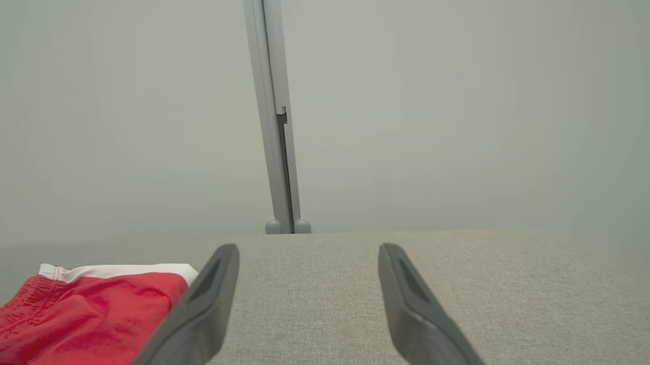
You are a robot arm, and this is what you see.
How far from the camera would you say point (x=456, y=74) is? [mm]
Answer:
708
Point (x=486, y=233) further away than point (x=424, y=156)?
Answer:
no
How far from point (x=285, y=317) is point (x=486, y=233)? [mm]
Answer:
310
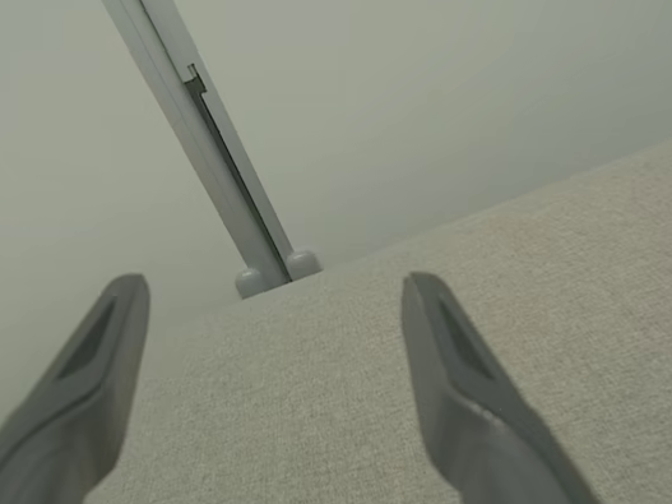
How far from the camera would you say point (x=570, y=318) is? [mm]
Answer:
323
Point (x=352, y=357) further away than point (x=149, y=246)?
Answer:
no
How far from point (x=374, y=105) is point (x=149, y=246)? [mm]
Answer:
335
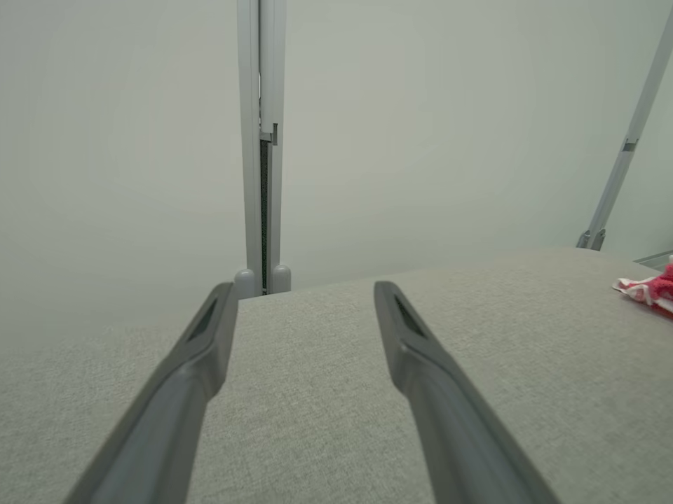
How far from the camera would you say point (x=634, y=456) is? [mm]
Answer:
200
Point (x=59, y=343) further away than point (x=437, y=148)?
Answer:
no
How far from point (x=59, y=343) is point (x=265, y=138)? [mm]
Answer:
436
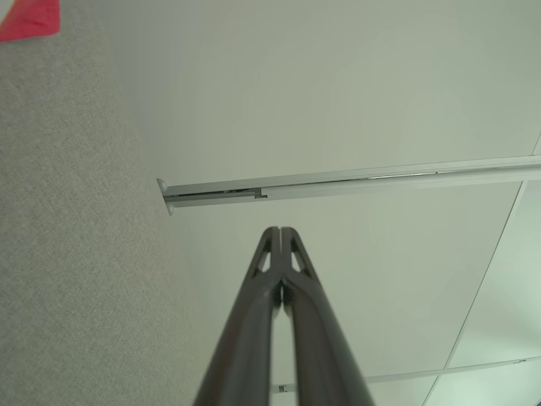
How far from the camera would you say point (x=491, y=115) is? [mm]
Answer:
686
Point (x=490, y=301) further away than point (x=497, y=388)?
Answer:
no
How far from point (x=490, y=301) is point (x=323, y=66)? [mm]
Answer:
1082
